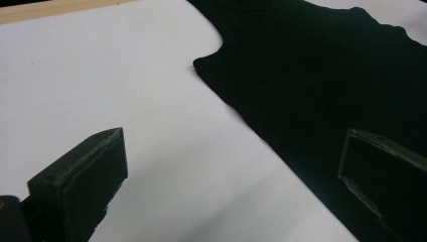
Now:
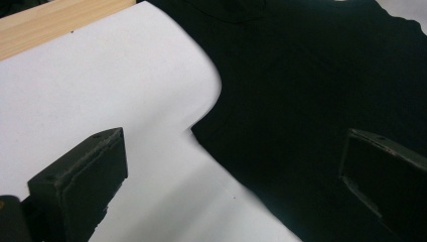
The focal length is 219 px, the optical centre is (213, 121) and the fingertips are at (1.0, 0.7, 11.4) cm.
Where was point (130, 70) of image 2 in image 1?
[154, 28]
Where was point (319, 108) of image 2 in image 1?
[301, 67]
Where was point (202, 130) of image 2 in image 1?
[201, 63]
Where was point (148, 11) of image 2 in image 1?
[176, 0]
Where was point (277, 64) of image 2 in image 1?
[271, 37]
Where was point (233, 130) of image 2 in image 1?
[226, 69]
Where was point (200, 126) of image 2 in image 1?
[200, 61]
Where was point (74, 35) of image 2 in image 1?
[118, 6]
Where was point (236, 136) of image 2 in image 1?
[228, 73]
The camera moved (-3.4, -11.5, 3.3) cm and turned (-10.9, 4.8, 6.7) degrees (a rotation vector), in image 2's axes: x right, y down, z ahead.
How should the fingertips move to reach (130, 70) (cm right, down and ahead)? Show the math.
Match in image 1: (154, 28)
Lens distortion: small
Without the rotation = (154, 28) rotated by (10.9, -4.8, -6.7) degrees = (111, -20)
Parallax in y = -20 − 70 = -90 px
Pixels from centre = -20 − 121 = -141 px
Depth = (focal length × move down − pixels from centre × move ahead) / parallax = (219 × (-11.5) − (-141) × 3.3) / (-90) = (-2518.5 − (-465.3)) / (-90) = -2053.2 / (-90) = 22.8 cm
Right of the camera = (x − centre x) × depth / focal length = (130 − 213) × 22.8 / 219 = -8.6 cm
Down from the camera = (y − centre y) × depth / focal length = (70 − 121) × 22.8 / 219 = -5.3 cm
From the fingertips = (right, down, depth) − fingertips = (-8.6, -5.3, 22.8) − (1.0, 0.7, 11.4) = (-9.6, -6.0, 11.4) cm
Between the fingers? no
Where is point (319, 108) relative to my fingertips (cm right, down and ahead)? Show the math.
Match in image 1: (301, 67)
Lens distortion: small
Without the rotation = (301, 67) rotated by (10.9, -4.8, -6.7) degrees = (276, 13)
Parallax in y = 13 − 108 = -95 px
Pixels from centre = 13 − 121 = -108 px
Depth = (focal length × move down − pixels from centre × move ahead) / parallax = (219 × (-11.5) − (-108) × 3.3) / (-95) = (-2518.5 − (-356.4)) / (-95) = -2162.1 / (-95) = 22.8 cm
Right of the camera = (x − centre x) × depth / focal length = (319 − 213) × 22.8 / 219 = 11.0 cm
Down from the camera = (y − centre y) × depth / focal length = (108 − 121) × 22.8 / 219 = -1.4 cm
From the fingertips = (right, down, depth) − fingertips = (11.0, -1.4, 22.8) − (1.0, 0.7, 11.4) = (10.0, -2.1, 11.4) cm
Between the fingers? no
